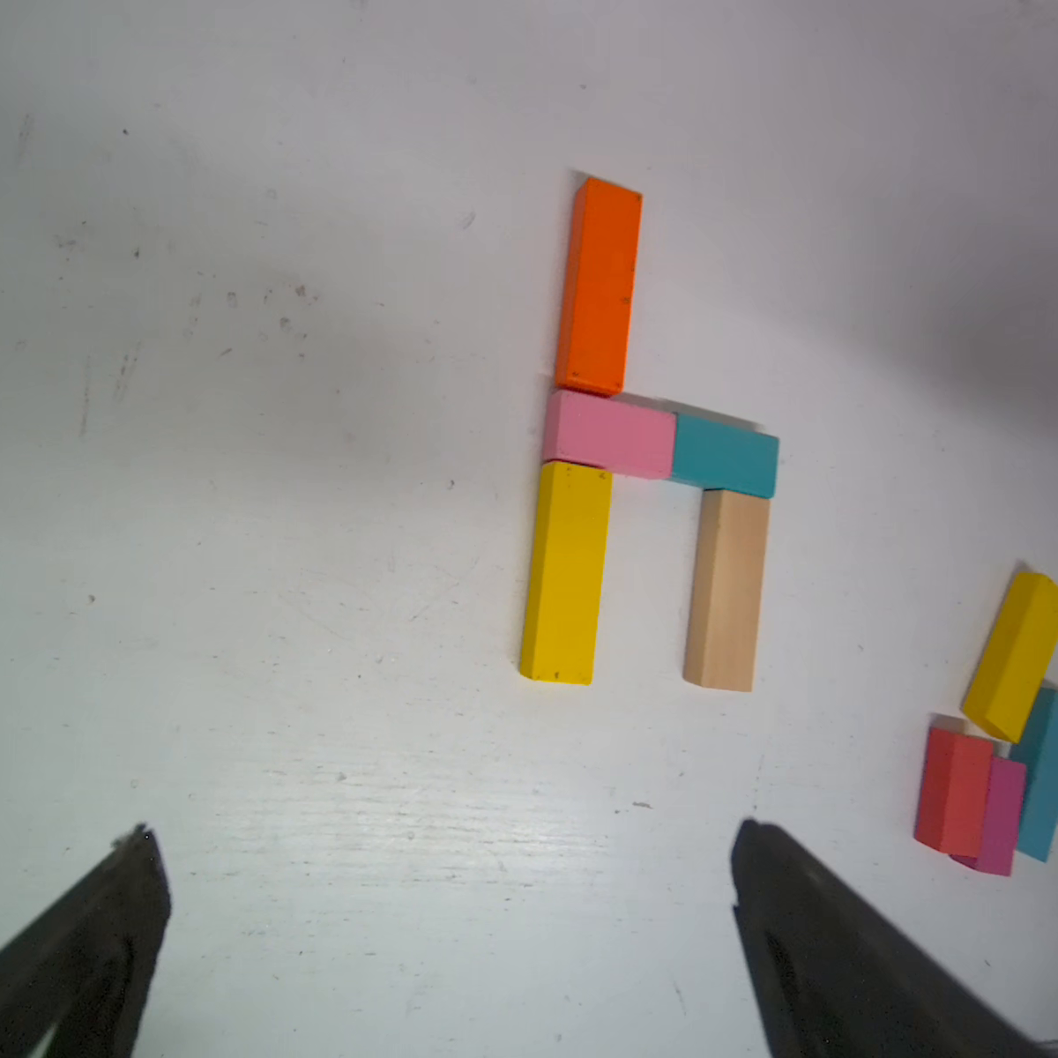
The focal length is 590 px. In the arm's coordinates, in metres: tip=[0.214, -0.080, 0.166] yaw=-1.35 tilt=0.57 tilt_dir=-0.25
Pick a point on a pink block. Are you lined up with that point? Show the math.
Pink block: at (607, 435)
Where the gripper would land: (357, 664)
Error right in the picture ≈ 0.108 m
Error up in the picture ≈ 0.092 m
Picture right, in the arm's axes = (cos(yaw), sin(yaw)) = (cos(-1.35), sin(-1.35)) = (0.219, -0.976)
Picture up, in the arm's axes = (-sin(yaw), cos(yaw)) = (0.976, 0.219)
Move = error right · picture right + error up · picture up = 0.108 · (0.219, -0.976) + 0.092 · (0.976, 0.219) = (0.113, -0.085) m
New position = tip + move = (0.214, -0.080) + (0.113, -0.085) = (0.327, -0.165) m
Distance to move = √(0.113² + (-0.085)²) = 0.141 m
Lined up (within 0.02 m)? 0.141 ≥ 0.02, so no
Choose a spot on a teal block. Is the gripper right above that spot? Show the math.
Teal block: at (725, 457)
Where the gripper would land: (357, 664)
Error right in the picture ≈ 0.170 m
Error up in the picture ≈ 0.084 m
Picture right, in the arm's axes = (cos(yaw), sin(yaw)) = (cos(-1.35), sin(-1.35)) = (0.219, -0.976)
Picture up, in the arm's axes = (-sin(yaw), cos(yaw)) = (0.976, 0.219)
Move = error right · picture right + error up · picture up = 0.170 · (0.219, -0.976) + 0.084 · (0.976, 0.219) = (0.119, -0.148) m
New position = tip + move = (0.214, -0.080) + (0.119, -0.148) = (0.333, -0.228) m
Distance to move = √(0.119² + (-0.148)²) = 0.190 m
Lined up (within 0.02 m)? 0.190 ≥ 0.02, so no
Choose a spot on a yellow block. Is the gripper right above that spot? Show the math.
Yellow block: at (571, 526)
Where the gripper would land: (357, 664)
Error right in the picture ≈ 0.091 m
Error up in the picture ≈ 0.053 m
Picture right, in the arm's axes = (cos(yaw), sin(yaw)) = (cos(-1.35), sin(-1.35)) = (0.219, -0.976)
Picture up, in the arm's axes = (-sin(yaw), cos(yaw)) = (0.976, 0.219)
Move = error right · picture right + error up · picture up = 0.091 · (0.219, -0.976) + 0.053 · (0.976, 0.219) = (0.072, -0.077) m
New position = tip + move = (0.214, -0.080) + (0.072, -0.077) = (0.286, -0.157) m
Distance to move = √(0.072² + (-0.077)²) = 0.105 m
Lined up (within 0.02 m)? 0.105 ≥ 0.02, so no
